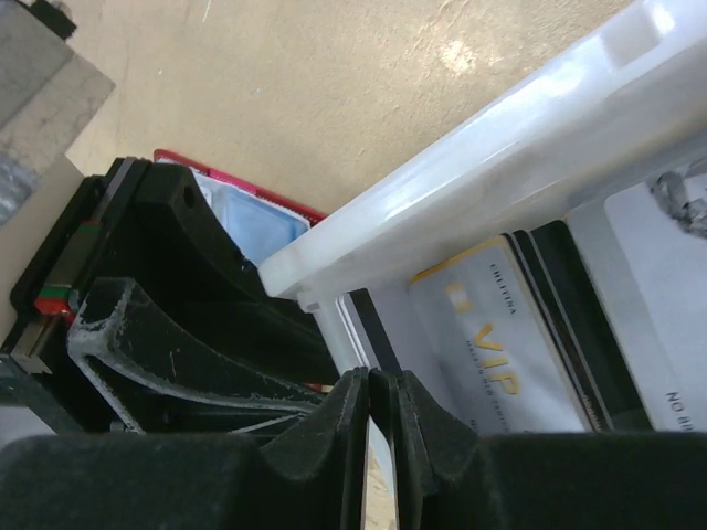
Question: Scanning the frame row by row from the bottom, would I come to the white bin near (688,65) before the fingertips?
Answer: no

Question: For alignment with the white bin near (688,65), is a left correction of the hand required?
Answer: no

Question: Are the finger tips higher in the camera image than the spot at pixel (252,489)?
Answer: yes

